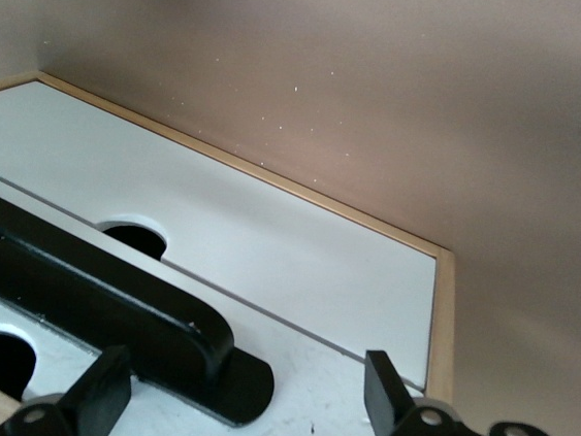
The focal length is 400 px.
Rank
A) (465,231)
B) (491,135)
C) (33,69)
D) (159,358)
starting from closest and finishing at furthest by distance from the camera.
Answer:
(159,358)
(491,135)
(465,231)
(33,69)

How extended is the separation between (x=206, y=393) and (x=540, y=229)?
0.211 m

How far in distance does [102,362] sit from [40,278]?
49 millimetres

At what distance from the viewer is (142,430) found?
140 millimetres

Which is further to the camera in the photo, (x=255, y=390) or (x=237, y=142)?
(x=237, y=142)

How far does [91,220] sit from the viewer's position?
0.674 feet

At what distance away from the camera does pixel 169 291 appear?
0.150 m

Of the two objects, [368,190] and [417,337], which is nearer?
[417,337]

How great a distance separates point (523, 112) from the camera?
21.2cm

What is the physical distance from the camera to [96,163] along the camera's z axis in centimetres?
24.0

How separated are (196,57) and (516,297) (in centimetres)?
26.4

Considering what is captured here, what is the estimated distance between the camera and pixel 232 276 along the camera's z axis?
0.200 metres

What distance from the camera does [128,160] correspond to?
0.251 metres

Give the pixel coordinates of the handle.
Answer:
[78,284]

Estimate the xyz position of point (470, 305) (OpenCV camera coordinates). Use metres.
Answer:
(0.126, 0.062, 0.285)

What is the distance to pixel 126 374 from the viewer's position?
145mm

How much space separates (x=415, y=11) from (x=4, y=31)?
0.297 metres

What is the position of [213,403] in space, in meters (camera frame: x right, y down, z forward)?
(-0.029, 0.069, 0.147)
